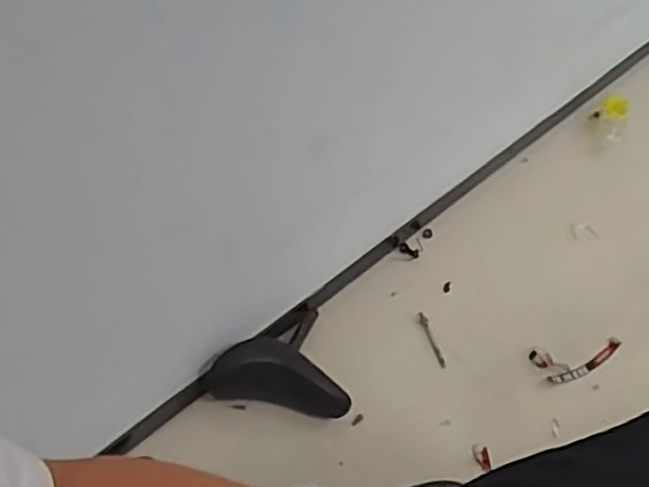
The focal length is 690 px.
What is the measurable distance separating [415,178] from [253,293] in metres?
0.374

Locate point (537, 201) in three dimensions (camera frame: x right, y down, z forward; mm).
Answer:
(439, -86, 1430)

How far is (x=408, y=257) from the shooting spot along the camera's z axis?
1.314 m

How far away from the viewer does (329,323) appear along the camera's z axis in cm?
122.9

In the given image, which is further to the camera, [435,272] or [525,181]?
[525,181]

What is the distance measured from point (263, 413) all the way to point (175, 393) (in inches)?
5.90

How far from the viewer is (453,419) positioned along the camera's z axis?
113.9 cm

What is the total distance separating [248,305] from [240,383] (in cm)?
13.3

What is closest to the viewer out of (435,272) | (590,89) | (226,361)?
(226,361)

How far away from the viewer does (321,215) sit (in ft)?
3.434

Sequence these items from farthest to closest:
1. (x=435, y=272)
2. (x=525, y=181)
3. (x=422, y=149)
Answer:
(x=525, y=181)
(x=435, y=272)
(x=422, y=149)

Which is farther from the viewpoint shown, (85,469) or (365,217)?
(365,217)

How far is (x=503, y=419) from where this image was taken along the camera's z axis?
44.72 inches

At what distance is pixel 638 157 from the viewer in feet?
5.003

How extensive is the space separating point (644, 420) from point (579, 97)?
3.705ft

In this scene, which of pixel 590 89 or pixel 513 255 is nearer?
pixel 513 255

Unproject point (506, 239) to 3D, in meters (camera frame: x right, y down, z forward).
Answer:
(0.357, -0.007, 1.361)

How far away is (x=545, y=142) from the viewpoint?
152.0 centimetres

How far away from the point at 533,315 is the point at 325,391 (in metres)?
0.427

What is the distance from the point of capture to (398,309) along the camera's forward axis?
1258 millimetres

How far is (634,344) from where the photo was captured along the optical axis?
48.20 inches

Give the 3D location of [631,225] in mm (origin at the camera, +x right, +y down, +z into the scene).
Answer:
(630, -36, 1425)

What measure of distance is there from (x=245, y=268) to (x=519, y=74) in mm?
672
